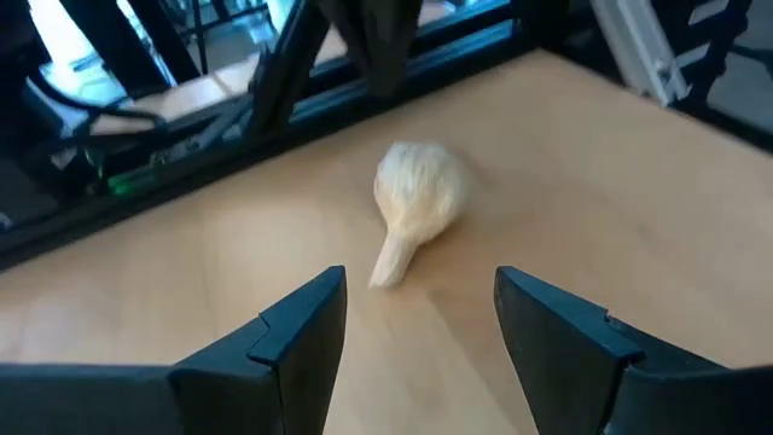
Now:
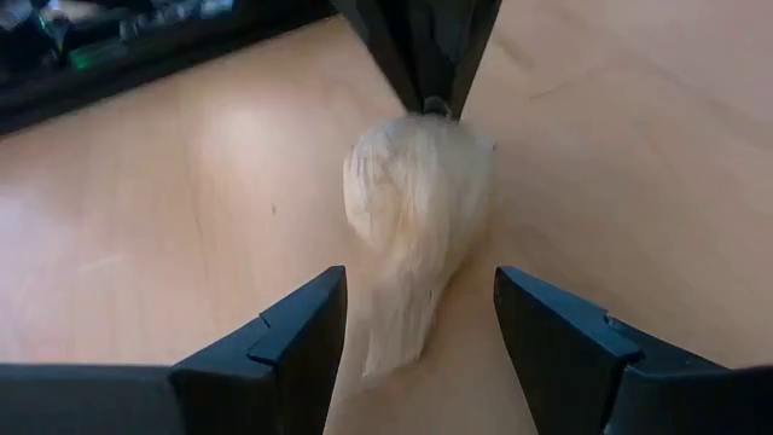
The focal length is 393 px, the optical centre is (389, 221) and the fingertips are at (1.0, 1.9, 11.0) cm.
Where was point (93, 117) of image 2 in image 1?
[125, 232]
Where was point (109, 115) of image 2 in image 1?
[139, 228]
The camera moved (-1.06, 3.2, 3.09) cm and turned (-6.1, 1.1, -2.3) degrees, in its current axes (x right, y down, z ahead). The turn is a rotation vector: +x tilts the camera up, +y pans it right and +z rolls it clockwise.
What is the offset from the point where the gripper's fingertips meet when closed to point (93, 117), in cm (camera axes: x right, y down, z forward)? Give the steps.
Match in image 1: (125, 232)
Lens distortion: small
With the camera's turn undone = (125, 232) rotated by (6.1, -1.1, 2.3) degrees = (113, 179)
Disparity in y = 179 - 117 = 62 px
Pixels from centre = 179 - 221 = -42 px
Depth = (focal length * move down - pixels from centre * move ahead) / disparity = (393 * 3.2 - (-42) * 3.09) / 62 = (1257.6 - (-129.78)) / 62 = 1387.38 / 62 = 22.4 cm
Right of the camera ≈ -17.1 cm
Down from the camera ≈ -6.0 cm
From the fingertips = (right, down, depth) - fingertips = (-17.1, -6.0, 22.4) - (1.0, 1.9, 11.0) = (-18.1, -7.9, 11.4) cm
Between the fingers? no
